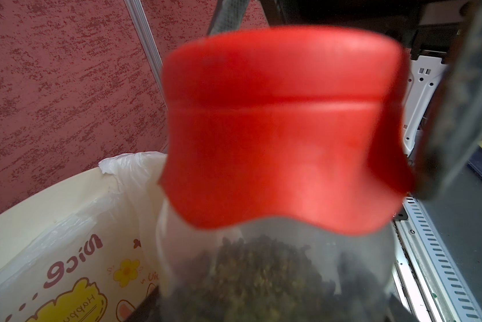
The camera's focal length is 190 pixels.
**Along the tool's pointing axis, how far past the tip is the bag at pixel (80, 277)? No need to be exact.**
around 0.08 meters

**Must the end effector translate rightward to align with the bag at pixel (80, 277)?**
no

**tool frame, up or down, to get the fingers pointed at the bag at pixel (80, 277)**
down

